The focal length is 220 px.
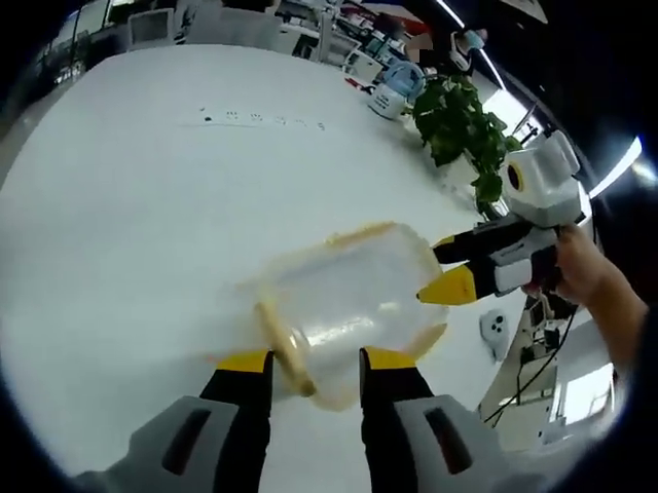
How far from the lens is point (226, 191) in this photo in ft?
0.718

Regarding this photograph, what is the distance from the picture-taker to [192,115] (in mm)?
245

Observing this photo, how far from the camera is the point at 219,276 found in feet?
0.584

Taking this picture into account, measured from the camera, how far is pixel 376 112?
22.54 inches

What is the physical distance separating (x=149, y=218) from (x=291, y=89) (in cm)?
43.5

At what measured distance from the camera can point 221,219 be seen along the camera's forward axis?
20.3 centimetres

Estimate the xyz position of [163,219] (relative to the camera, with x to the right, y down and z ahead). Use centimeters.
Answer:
(-16.0, -2.9, 17.2)

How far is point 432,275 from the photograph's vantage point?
204mm

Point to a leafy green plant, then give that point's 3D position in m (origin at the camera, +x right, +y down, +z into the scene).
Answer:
[458,117], at (0.312, -0.307, 0.369)

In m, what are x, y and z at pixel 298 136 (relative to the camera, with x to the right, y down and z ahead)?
(-0.043, -0.186, 0.324)

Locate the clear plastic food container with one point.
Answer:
(356, 303)

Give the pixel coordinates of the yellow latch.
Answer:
[286, 349]

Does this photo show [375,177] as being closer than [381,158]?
Yes

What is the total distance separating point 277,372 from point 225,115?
0.358 meters

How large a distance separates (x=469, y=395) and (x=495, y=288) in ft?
0.904

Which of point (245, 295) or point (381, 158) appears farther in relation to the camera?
point (381, 158)

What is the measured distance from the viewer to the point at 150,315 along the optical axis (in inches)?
5.18

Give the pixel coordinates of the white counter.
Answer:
[134, 205]

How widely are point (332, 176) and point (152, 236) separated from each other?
25.2 centimetres

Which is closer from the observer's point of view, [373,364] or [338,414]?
[373,364]

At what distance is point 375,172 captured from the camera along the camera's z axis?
1.236 ft
